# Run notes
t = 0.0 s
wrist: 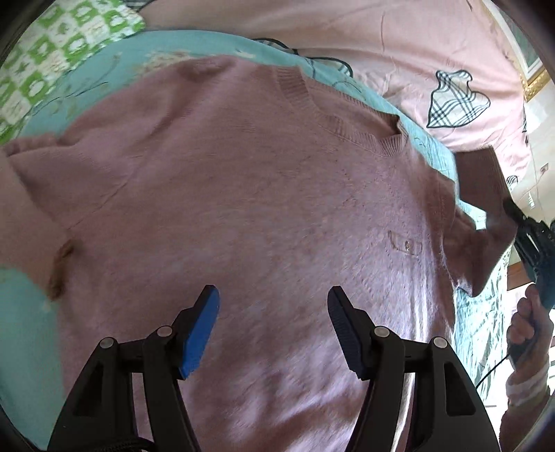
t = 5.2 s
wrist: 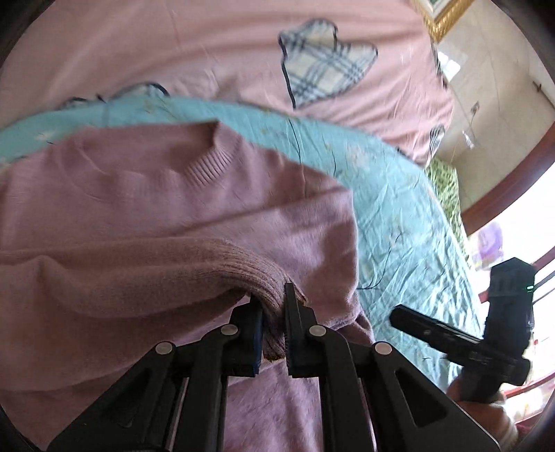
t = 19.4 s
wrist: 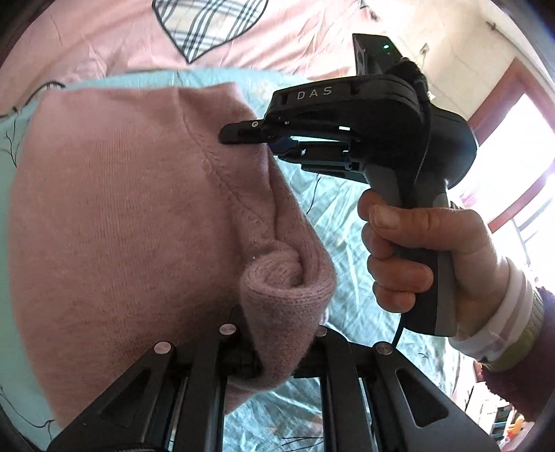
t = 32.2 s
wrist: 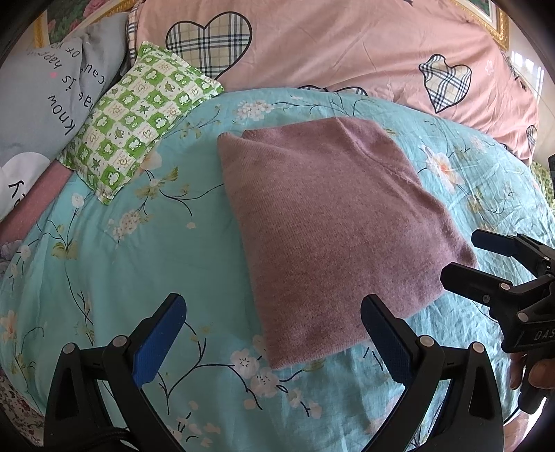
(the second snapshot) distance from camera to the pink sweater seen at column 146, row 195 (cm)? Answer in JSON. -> {"answer_cm": 17.0}
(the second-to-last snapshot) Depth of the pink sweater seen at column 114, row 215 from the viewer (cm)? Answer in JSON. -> {"answer_cm": 10.0}
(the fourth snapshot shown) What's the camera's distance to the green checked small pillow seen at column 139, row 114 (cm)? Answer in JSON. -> {"answer_cm": 31.4}
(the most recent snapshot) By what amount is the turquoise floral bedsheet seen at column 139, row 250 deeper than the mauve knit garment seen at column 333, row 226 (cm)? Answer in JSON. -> {"answer_cm": 6.3}
